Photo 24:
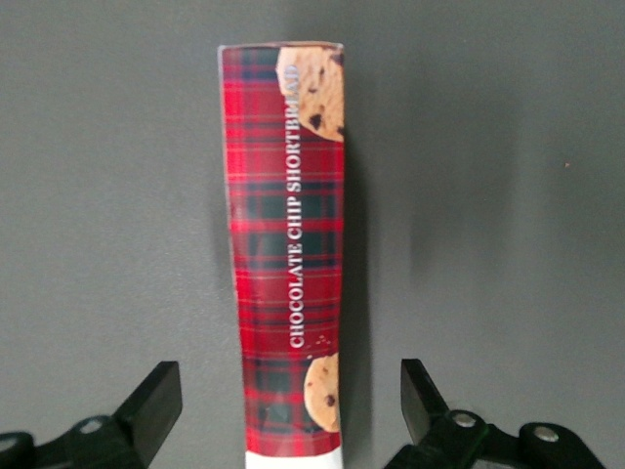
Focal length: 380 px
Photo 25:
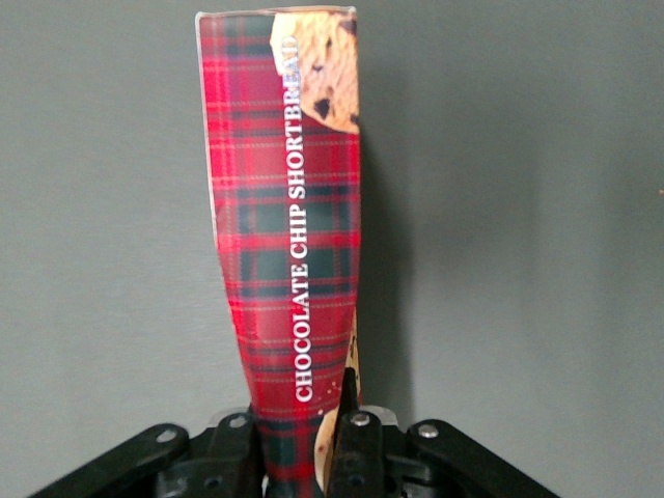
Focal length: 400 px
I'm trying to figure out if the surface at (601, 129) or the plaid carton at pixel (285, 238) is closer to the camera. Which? It's the plaid carton at pixel (285, 238).
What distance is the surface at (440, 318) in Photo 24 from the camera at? I'd say 22.7 centimetres.
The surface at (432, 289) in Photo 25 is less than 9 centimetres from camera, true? no
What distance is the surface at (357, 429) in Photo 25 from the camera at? Looks like 11.1 centimetres.
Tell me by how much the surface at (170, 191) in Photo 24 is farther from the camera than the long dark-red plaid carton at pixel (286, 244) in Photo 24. The surface at (170, 191) in Photo 24 is 8.3 centimetres farther back.
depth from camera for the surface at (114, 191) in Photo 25 I'd estimate 20.1 centimetres.
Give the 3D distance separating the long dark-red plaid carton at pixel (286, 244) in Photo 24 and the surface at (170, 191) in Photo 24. Best guess: 11.3 centimetres.
